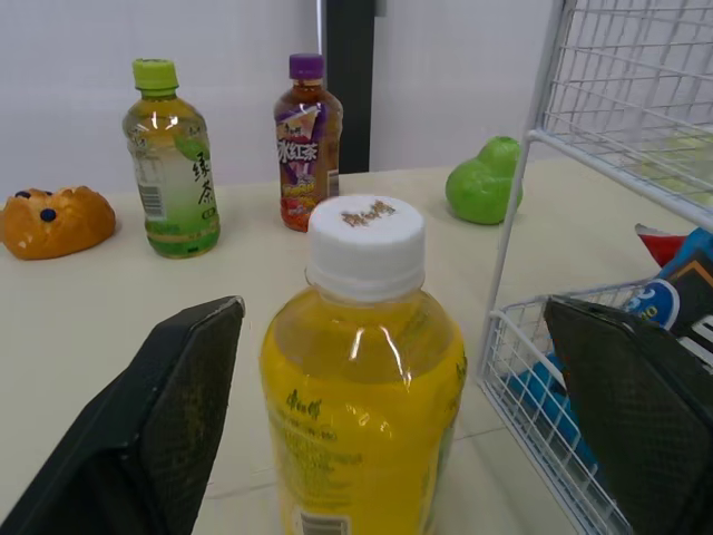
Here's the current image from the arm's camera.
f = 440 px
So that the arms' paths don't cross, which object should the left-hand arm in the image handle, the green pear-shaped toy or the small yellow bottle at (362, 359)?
the small yellow bottle
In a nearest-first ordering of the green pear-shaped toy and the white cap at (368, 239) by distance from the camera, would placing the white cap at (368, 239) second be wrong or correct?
wrong
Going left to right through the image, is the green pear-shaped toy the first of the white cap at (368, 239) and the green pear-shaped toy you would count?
no
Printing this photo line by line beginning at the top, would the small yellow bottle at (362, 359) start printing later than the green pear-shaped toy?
yes
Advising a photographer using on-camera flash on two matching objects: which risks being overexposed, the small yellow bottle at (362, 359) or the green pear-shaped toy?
the small yellow bottle
